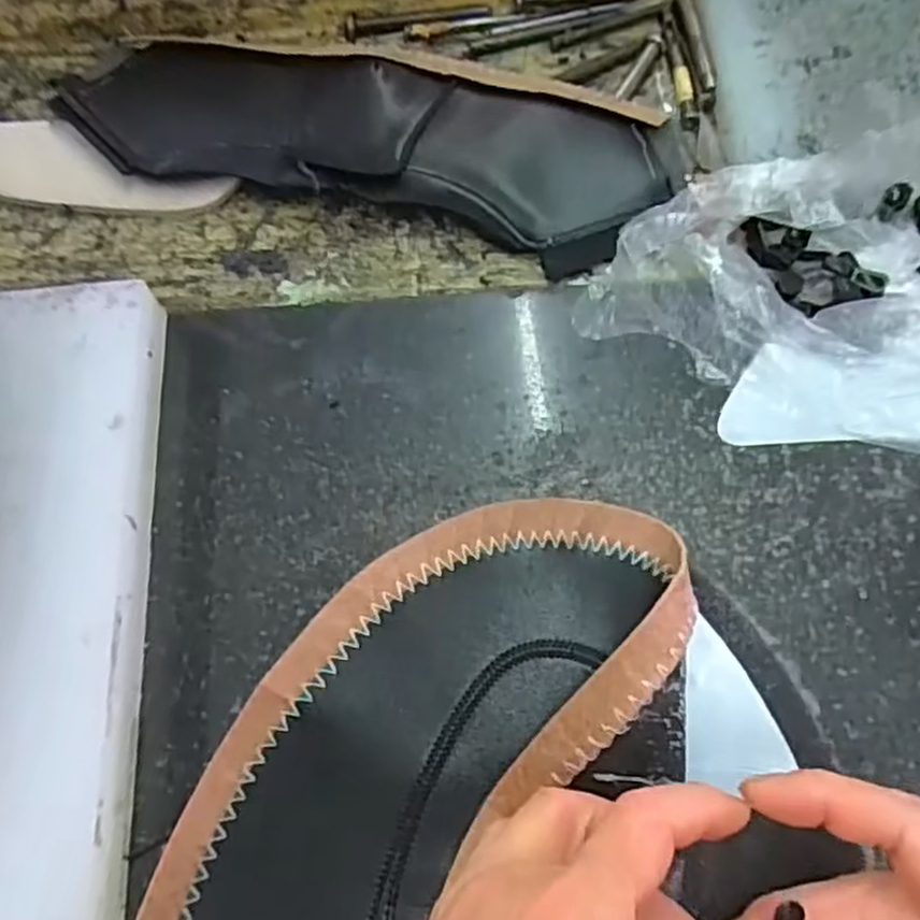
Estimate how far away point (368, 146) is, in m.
0.372
